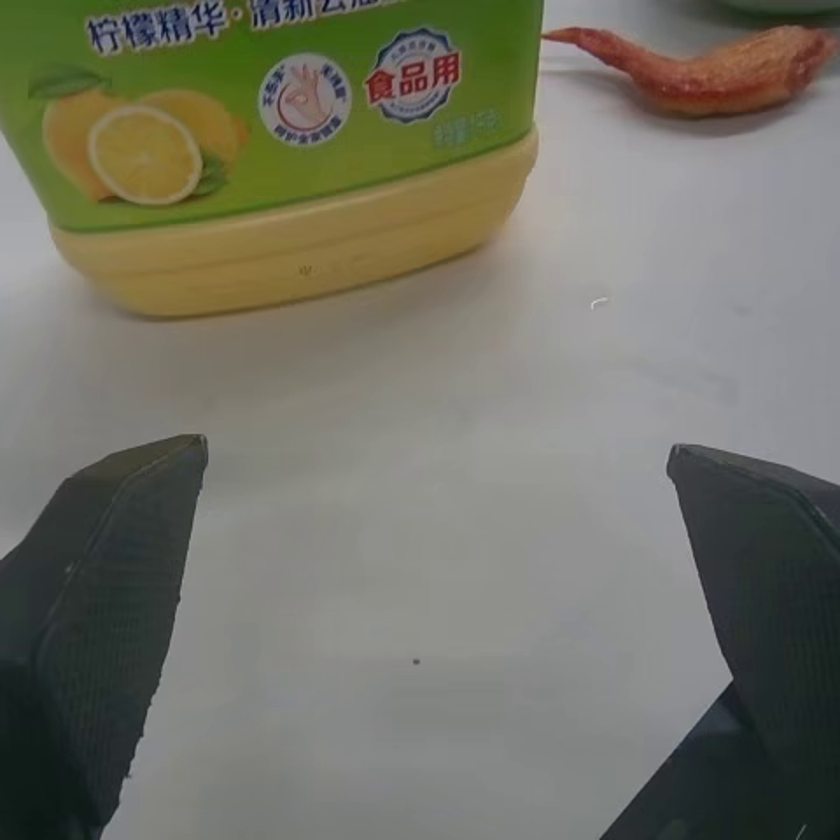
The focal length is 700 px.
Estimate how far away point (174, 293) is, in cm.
20.2
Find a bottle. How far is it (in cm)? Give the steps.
Position in the image: (226, 156)
Opposite edges: (18, 158), (534, 158)
Size in the image = 534 - 18 = 516 px
Real size: about 13.5 cm
Depth = focal length * real size / size in the image = 700 * 13.5 / 516 = 18.3 cm
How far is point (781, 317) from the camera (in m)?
0.203
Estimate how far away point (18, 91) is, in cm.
15.8
